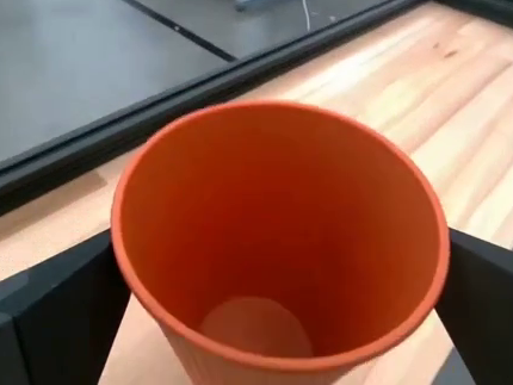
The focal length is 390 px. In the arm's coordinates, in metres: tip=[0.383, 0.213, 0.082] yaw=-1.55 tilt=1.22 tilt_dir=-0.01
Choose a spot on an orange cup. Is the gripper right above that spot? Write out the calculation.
Orange cup: at (280, 234)
Where the gripper would land: (251, 372)
Error right in the image: about 0.007 m
Error up in the image: about 0.030 m
Image right, in the arm's axes = (cos(yaw), sin(yaw)) = (cos(-1.55), sin(-1.55)) = (0.021, -1.000)
Image up, in the arm's axes = (-sin(yaw), cos(yaw)) = (1.000, 0.021)
Move = error right * image right + error up * image up = 0.007 * (0.021, -1.000) + 0.030 * (1.000, 0.021) = (0.030, -0.006) m
New position = tip + move = (0.383, 0.213) + (0.030, -0.006) = (0.413, 0.207) m
Length of the move = sqrt(0.030^2 + (-0.006)^2) = 0.031 m
Lined up (within 0.02 m)? 0.031 >= 0.02, so no
